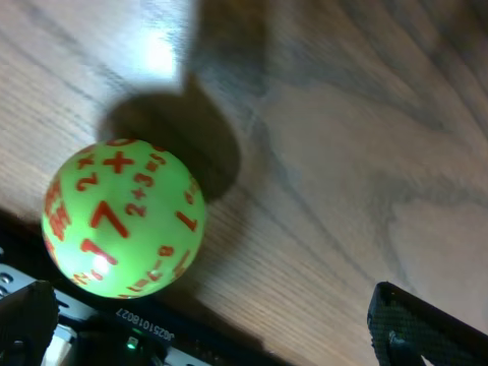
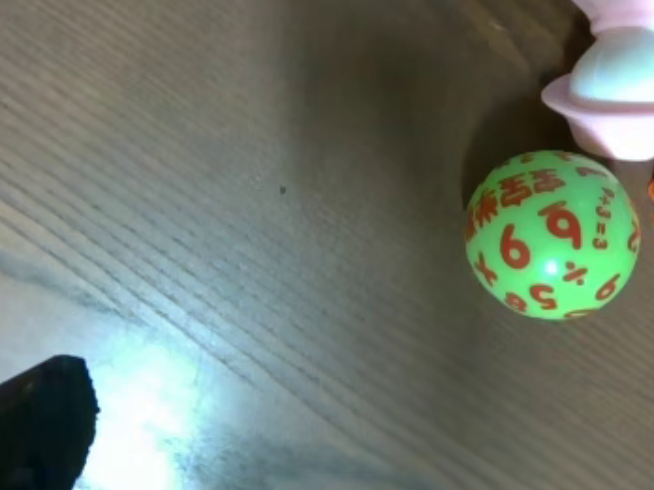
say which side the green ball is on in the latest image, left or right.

right

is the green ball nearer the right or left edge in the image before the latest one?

left

